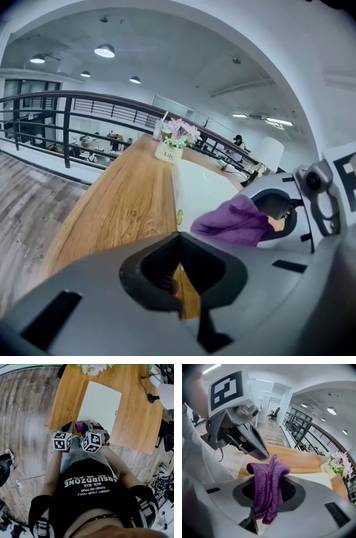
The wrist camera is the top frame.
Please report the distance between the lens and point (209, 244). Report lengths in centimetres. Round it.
8
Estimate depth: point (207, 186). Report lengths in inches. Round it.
12
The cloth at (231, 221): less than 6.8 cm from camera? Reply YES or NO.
NO
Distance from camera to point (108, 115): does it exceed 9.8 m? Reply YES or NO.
NO
